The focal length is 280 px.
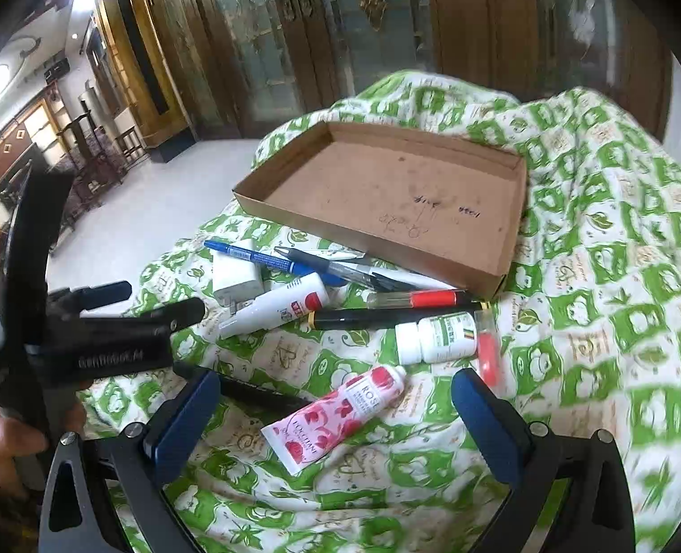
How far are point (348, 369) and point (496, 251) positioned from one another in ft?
0.63

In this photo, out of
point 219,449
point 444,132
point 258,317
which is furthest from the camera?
point 444,132

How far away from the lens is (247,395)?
0.19 m

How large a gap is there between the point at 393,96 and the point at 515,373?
0.37m

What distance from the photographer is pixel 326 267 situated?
26.0 cm

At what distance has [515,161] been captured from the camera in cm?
27.7

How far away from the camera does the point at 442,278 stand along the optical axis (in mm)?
222

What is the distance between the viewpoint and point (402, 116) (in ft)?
1.09

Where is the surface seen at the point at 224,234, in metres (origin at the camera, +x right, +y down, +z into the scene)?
(-0.153, -0.056, 0.339)

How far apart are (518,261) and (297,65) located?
1559mm

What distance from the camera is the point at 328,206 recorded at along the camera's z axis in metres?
0.34

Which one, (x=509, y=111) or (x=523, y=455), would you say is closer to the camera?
(x=523, y=455)

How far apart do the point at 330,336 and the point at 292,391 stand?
0.189 ft

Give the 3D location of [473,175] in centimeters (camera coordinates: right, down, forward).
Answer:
(17.8, -13.7, 32.1)

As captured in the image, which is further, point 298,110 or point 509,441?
point 298,110

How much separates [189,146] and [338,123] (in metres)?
2.60

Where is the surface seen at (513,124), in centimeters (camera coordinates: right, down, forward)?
(21.1, -18.9, 25.0)

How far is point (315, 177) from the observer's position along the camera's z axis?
1.243 feet

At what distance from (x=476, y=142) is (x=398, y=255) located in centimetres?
21.3

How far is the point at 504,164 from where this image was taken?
0.959 ft

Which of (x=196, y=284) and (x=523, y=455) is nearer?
(x=523, y=455)

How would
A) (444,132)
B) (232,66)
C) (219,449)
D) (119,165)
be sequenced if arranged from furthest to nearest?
(119,165) > (232,66) > (444,132) > (219,449)

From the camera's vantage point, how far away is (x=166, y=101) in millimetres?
1879
